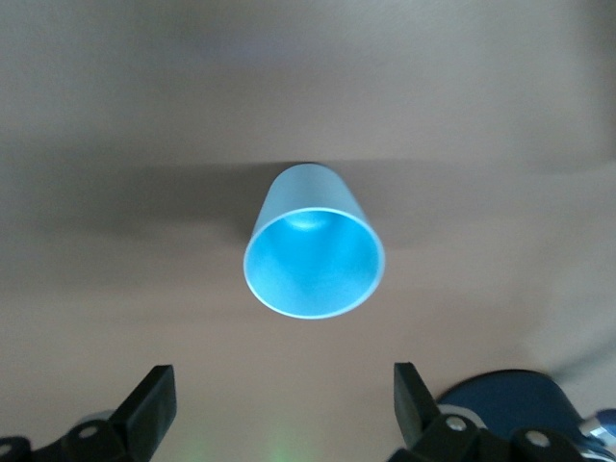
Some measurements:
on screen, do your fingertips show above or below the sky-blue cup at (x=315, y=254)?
below
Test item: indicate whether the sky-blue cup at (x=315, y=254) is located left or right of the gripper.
right
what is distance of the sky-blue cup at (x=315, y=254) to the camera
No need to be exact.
roughly 26 cm
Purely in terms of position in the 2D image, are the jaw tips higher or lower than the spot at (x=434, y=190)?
lower
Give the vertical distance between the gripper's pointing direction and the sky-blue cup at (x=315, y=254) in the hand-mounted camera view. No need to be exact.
up by 3 cm
